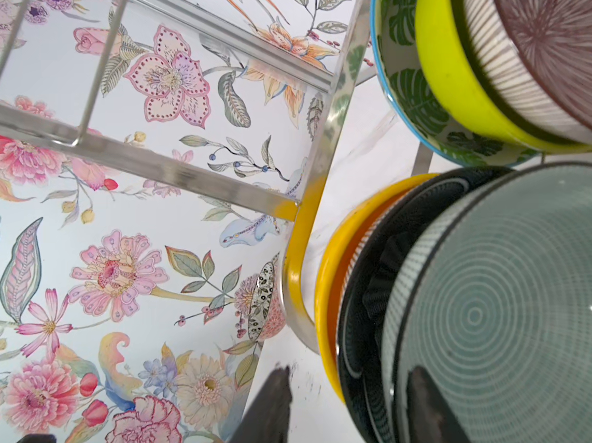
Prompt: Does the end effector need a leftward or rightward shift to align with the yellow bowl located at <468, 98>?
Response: Going by the photo, right.

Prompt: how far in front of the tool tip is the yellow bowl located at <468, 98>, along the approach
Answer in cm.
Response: I'd say 7.2 cm.

